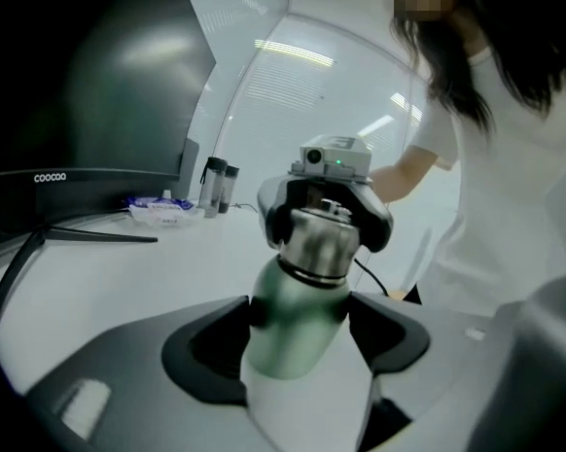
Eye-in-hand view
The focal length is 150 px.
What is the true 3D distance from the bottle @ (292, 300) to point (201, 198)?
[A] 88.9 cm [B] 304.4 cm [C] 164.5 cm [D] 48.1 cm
D
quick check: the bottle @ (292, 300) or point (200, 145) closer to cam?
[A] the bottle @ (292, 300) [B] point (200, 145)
A
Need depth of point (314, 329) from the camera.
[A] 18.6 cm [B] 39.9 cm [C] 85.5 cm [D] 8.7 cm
D
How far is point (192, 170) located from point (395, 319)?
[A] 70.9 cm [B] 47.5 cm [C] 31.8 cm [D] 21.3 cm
A
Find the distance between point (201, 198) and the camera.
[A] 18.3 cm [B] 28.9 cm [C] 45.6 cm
C
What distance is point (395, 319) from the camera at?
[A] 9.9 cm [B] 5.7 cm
B
